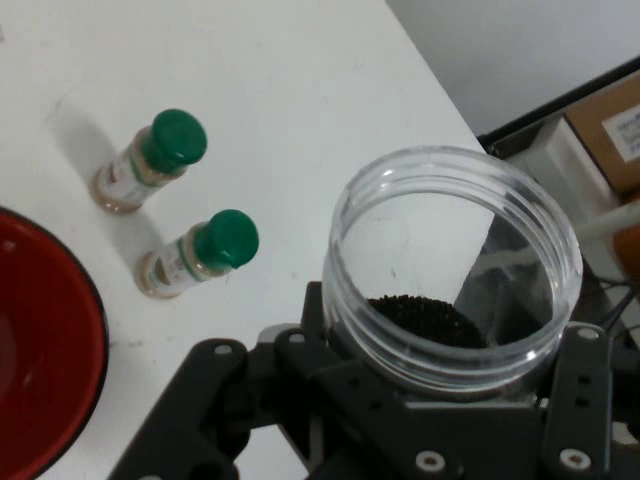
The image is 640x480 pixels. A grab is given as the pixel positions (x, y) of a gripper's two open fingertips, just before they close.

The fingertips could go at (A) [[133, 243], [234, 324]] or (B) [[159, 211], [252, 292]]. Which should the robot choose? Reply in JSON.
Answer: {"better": "B", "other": "slips"}

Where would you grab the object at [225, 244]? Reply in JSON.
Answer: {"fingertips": [[185, 210], [233, 289]]}

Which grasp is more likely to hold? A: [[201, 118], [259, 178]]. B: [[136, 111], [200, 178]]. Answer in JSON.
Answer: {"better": "B", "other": "misses"}

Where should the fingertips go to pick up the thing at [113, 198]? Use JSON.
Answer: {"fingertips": [[125, 118], [192, 188]]}

